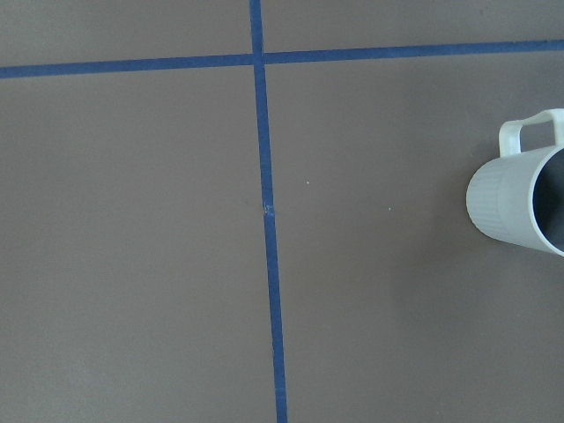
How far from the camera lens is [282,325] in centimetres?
37.7

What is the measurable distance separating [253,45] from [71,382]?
34.6cm

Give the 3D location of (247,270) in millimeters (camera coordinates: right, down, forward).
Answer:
(-32, 51, 374)

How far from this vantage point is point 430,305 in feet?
1.251

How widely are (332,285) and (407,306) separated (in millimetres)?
73

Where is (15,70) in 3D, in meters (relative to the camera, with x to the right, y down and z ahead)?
(-0.235, -0.127, 0.360)

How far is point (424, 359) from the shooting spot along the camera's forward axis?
0.383 metres

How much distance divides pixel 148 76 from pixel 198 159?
0.282ft

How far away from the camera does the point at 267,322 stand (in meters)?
0.376

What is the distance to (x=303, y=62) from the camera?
369 millimetres

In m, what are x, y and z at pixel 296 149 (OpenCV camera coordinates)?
(0.013, -0.059, 0.372)

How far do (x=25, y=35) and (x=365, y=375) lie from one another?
43.2 centimetres

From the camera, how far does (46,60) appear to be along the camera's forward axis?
36.0 centimetres

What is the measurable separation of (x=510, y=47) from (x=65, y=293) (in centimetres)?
46.3

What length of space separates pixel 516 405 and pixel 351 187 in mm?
262

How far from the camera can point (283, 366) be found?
0.378 metres

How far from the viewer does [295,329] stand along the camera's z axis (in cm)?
37.7

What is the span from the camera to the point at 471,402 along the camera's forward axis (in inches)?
15.19
